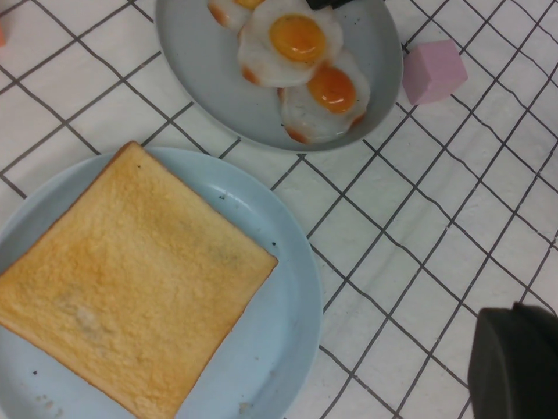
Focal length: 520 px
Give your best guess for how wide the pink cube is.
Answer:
Around 4.8 centimetres
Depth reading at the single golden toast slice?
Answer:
Around 27.8 centimetres
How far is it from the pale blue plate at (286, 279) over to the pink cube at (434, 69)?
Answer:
Around 20.3 centimetres
